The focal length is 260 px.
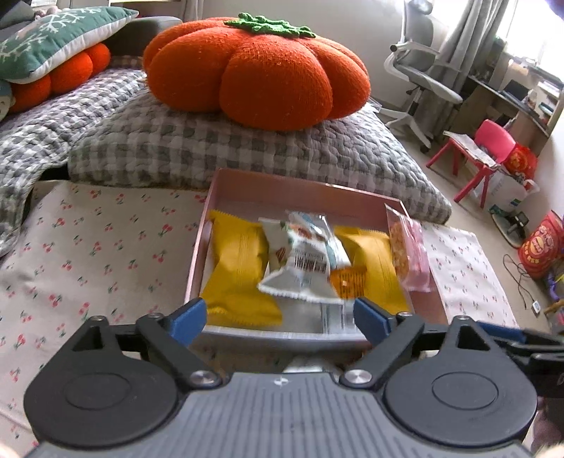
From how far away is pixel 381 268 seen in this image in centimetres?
24.9

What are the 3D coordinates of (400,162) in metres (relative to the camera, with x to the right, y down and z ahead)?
(0.200, -0.128, 0.388)

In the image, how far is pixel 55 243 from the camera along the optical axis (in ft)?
0.735

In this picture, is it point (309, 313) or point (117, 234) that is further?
point (117, 234)

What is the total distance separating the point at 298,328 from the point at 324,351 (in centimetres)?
3.1

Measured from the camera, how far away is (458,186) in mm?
1355

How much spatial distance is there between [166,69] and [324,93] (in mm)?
199

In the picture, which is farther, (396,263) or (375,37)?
(375,37)

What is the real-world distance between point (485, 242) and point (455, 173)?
639 millimetres

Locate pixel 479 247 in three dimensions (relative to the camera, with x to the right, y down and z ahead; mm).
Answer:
(400, 16, 413)

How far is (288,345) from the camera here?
0.192 metres

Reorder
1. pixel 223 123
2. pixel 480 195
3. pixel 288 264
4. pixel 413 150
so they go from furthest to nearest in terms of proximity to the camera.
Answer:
pixel 413 150
pixel 480 195
pixel 223 123
pixel 288 264

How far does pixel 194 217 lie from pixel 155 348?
9.44 inches

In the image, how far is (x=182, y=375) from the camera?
60 millimetres

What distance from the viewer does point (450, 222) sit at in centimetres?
105.6

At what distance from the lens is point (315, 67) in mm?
270

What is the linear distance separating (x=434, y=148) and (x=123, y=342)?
2.078 metres

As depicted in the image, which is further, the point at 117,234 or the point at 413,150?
the point at 413,150

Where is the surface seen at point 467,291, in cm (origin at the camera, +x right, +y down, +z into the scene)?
(28.9, 7.9, 32.2)

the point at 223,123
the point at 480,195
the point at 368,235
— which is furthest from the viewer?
the point at 480,195

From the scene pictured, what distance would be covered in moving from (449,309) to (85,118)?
648 mm

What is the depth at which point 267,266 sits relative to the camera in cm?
22.3

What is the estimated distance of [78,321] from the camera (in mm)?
185
